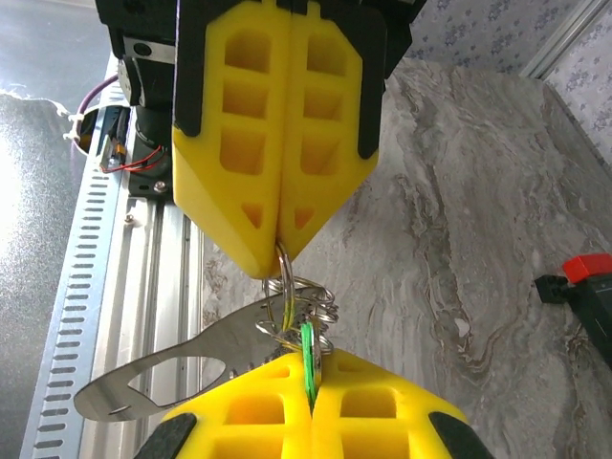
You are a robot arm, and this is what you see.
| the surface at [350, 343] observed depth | 39 centimeters. |
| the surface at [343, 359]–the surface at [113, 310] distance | 33 centimeters. |
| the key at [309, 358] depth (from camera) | 8 centimeters. |
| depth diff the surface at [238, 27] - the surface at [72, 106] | -37 centimeters. |
